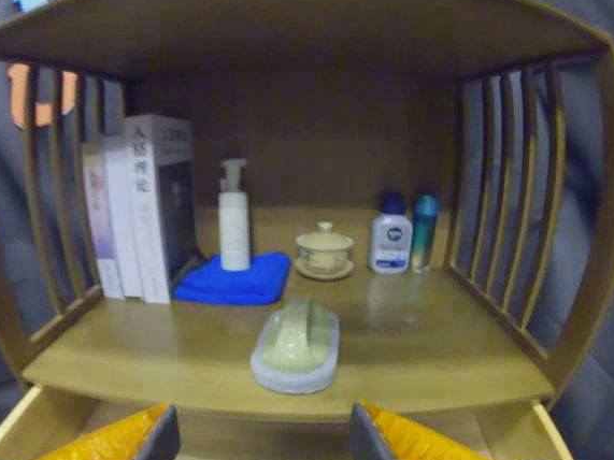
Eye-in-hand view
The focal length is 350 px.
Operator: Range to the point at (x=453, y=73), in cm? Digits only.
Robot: 43.5
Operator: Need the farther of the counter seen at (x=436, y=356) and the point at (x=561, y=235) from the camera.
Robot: point at (x=561, y=235)
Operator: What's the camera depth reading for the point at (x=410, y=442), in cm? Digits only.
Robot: 9.7
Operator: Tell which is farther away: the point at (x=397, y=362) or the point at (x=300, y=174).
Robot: point at (x=300, y=174)
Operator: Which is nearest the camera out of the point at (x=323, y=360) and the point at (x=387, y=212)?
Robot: point at (x=323, y=360)
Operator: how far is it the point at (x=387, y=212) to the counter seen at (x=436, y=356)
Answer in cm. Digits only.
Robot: 26.9
